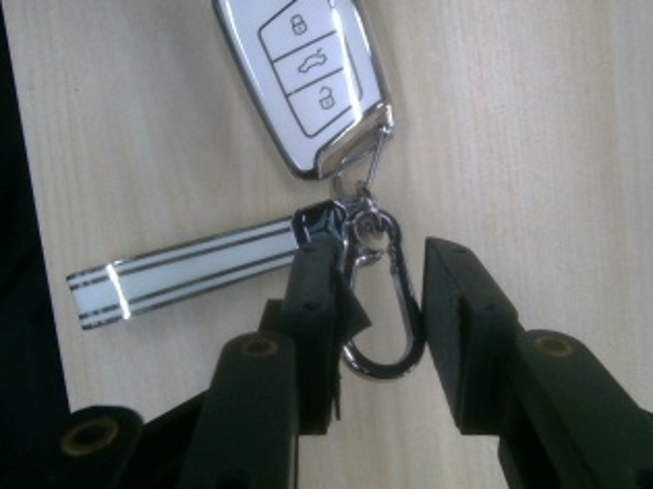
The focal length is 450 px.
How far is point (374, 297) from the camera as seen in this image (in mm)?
139

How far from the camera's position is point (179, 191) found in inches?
5.77

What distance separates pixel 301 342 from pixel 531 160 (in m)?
0.100

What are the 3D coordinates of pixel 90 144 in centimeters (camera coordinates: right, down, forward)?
(-7.6, -3.3, 14.8)

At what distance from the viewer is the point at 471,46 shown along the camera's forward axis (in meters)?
0.134

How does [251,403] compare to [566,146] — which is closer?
[251,403]

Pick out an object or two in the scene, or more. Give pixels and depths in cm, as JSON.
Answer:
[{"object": "snap hook", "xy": [386, 307], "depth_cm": 13.9}, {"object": "striped strap", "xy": [181, 272], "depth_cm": 14.0}]

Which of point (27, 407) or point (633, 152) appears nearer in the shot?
point (633, 152)

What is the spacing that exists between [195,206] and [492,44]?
10.4 centimetres

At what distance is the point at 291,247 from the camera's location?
14.5 cm

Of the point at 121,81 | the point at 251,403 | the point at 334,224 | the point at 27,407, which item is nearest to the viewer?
the point at 251,403

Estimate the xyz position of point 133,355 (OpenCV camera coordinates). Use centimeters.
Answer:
(-6.5, 3.8, 15.4)

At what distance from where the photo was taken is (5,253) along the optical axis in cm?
16.7

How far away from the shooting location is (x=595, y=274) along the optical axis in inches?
5.44

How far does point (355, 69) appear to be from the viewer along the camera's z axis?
0.127 m

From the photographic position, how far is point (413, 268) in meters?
0.141

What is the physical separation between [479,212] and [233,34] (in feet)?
0.292

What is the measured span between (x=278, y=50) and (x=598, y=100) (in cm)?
9.6
